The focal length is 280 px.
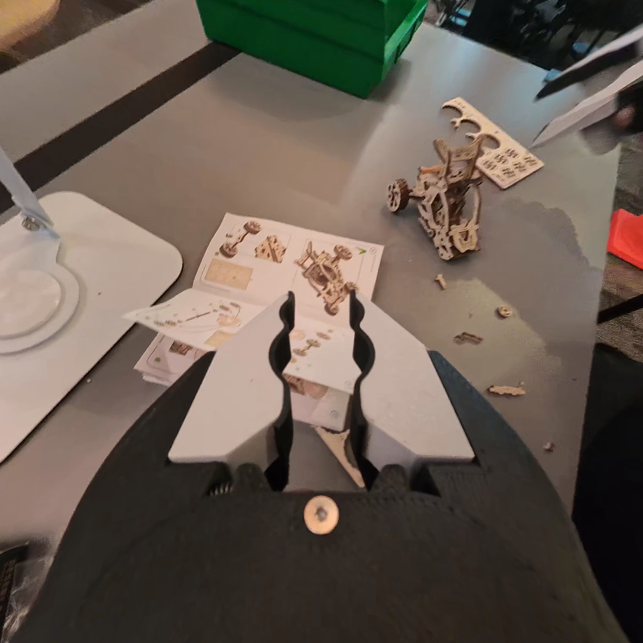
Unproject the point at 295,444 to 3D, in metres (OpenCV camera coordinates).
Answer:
(-0.021, 0.098, 0.216)

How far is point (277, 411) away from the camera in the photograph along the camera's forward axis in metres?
0.07

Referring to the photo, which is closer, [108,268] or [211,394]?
[211,394]

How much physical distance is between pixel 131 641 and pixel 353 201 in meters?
0.34

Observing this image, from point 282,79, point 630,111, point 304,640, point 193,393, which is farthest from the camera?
point 282,79

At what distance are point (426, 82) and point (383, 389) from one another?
1.811ft

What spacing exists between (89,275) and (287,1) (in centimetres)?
39.8

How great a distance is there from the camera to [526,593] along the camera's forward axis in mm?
40

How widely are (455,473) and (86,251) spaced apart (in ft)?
1.10

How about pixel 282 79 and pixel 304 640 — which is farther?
pixel 282 79

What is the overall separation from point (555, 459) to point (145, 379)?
1.124 ft

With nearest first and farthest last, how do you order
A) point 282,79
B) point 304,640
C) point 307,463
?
point 304,640 → point 307,463 → point 282,79

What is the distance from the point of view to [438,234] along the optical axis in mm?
295

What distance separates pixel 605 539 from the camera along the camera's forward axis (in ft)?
0.68

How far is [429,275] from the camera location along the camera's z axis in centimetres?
29.2

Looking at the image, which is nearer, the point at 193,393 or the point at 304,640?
the point at 304,640

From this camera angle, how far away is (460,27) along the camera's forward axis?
6.392 ft

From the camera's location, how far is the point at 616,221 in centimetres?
130.5

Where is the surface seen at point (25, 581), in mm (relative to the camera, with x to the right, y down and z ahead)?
(-179, 157, 166)

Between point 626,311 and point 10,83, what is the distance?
1182mm

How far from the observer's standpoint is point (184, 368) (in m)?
0.22

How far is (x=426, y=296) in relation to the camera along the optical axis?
0.924ft

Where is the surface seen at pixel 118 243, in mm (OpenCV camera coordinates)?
(-195, -75, 268)
